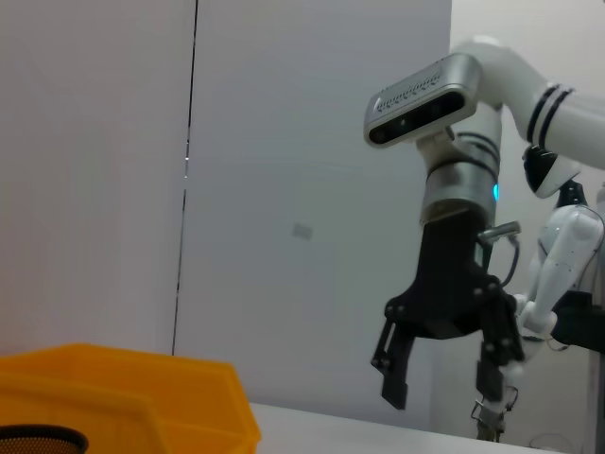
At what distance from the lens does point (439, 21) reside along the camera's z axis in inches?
34.21

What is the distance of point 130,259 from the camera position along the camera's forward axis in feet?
2.59

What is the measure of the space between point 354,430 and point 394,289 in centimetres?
21.0

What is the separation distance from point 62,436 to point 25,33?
0.41 metres

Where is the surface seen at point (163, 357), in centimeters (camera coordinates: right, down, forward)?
(-13.0, 12.6, 56.6)

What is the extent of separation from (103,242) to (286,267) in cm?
28.2

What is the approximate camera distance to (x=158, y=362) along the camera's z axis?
56.7cm

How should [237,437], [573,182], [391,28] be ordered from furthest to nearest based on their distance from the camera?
[573,182] → [391,28] → [237,437]

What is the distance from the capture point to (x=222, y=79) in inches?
36.38

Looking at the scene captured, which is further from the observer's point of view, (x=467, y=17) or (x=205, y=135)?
(x=467, y=17)

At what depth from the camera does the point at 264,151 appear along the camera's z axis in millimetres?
906

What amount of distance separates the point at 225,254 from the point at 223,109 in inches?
9.17

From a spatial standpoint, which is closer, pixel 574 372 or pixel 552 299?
pixel 552 299

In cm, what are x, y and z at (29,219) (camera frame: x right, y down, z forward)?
(-27.6, -1.0, 60.3)

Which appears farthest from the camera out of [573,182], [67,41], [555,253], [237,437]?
[573,182]

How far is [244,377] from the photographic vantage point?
0.90 meters

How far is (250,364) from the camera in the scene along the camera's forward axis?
2.932 ft

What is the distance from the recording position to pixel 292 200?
89.3cm

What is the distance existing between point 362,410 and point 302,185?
35.0 cm

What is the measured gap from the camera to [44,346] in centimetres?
63.5

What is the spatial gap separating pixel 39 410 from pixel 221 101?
0.59 m

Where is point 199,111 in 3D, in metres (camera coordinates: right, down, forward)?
(-0.155, -0.190, 0.928)

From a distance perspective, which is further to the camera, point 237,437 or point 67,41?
point 67,41
